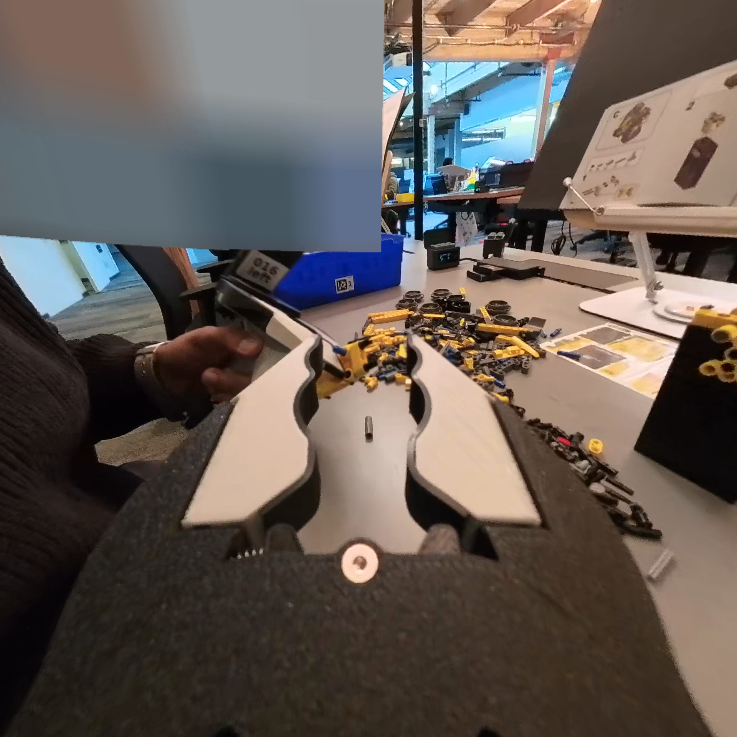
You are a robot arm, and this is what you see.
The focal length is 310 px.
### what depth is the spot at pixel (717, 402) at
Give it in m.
~0.185 m

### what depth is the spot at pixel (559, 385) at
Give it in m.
~0.320 m

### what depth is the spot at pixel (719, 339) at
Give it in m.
~0.166 m

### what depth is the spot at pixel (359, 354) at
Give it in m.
~0.193 m

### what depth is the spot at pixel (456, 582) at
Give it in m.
~0.050 m

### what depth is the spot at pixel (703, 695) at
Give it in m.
~0.127 m

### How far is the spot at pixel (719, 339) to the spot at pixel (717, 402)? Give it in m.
~0.046 m

